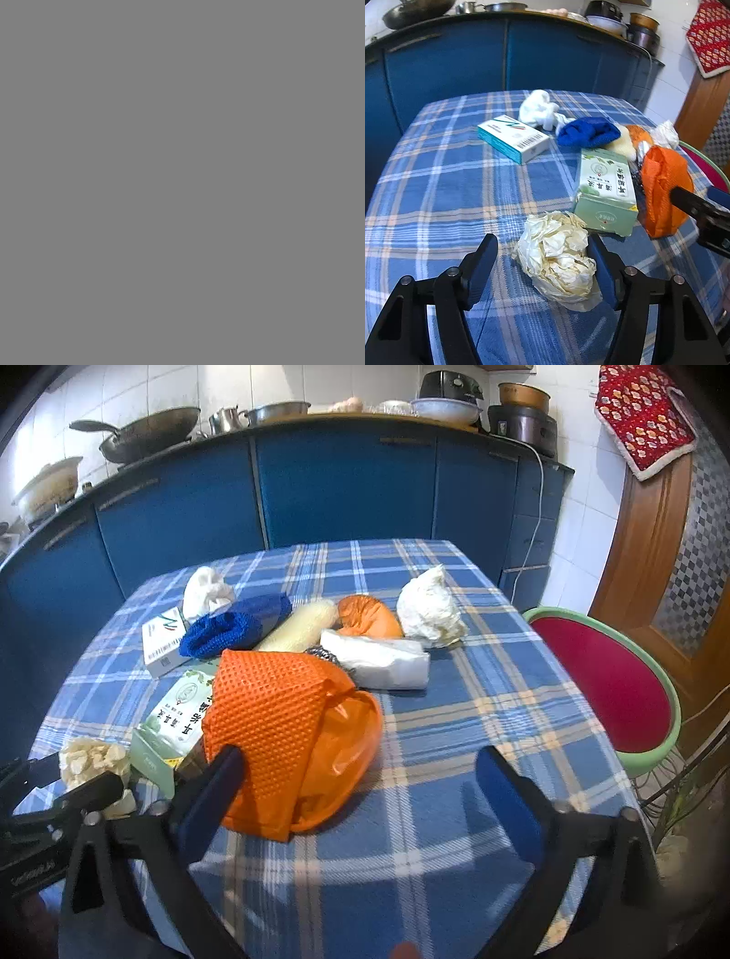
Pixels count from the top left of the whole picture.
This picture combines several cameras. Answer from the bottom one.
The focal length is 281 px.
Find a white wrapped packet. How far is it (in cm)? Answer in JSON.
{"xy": [379, 664], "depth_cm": 17.2}
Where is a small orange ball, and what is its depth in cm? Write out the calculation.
Pixel: (367, 615)
Edge pixels: (338, 615), (397, 619)
Span in the image = √((397 − 338)² + (619 − 615)²) = 59 px
Actual span ≈ 4.8 cm
Distance = focal length × actual span / span in the image = 281 × 4.8 / 59 = 22.9 cm
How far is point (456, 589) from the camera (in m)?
0.291
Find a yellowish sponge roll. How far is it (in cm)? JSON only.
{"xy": [299, 625], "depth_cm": 20.3}
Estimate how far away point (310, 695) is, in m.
0.114
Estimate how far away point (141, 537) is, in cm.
41.5
